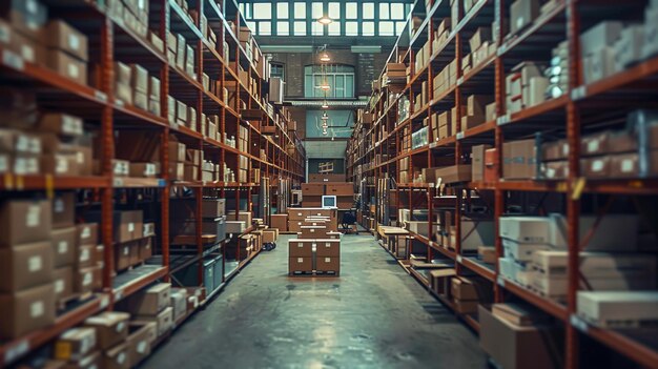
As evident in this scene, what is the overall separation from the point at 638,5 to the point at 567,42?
1.63ft

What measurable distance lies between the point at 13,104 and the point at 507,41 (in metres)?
3.68

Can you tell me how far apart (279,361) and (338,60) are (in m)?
19.2

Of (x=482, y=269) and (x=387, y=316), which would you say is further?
(x=387, y=316)

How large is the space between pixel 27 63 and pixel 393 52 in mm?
8718

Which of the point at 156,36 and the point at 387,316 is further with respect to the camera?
the point at 387,316

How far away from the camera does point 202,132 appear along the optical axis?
5.66m

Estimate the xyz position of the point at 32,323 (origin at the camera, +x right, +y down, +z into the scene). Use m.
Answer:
(-1.59, 0.74, 2.37)

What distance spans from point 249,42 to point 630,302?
25.8 ft

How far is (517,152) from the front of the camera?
3.75 metres

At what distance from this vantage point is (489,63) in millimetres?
4262

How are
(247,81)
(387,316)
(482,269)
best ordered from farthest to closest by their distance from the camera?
(247,81), (387,316), (482,269)

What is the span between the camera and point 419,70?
704cm

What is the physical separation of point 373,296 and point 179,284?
253 centimetres

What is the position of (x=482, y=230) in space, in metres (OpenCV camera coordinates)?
(1.77, 0.53, 5.09)

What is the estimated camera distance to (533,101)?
352cm

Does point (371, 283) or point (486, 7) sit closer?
point (486, 7)

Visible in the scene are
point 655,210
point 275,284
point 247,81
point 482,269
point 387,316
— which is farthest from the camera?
point 247,81

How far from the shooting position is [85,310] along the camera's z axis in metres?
2.93

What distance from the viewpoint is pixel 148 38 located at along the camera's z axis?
13.7ft

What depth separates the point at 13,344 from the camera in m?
2.18

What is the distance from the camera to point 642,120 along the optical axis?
2334 millimetres

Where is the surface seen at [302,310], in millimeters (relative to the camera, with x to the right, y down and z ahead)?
(-323, 1521, 5344)
